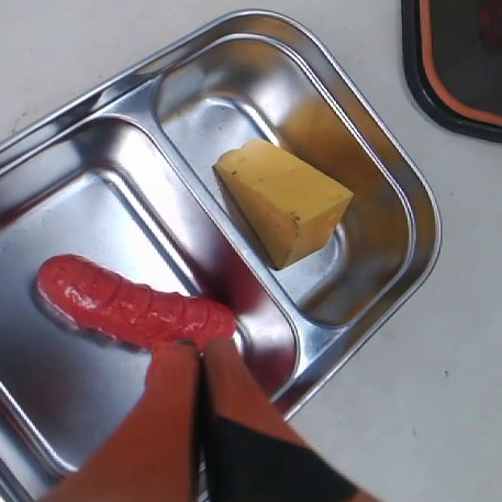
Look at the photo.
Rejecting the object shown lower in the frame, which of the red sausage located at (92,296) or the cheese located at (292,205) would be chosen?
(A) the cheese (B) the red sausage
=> A
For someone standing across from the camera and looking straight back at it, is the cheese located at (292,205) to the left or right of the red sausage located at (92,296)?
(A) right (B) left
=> B
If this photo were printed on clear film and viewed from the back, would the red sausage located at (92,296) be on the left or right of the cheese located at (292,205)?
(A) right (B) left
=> A
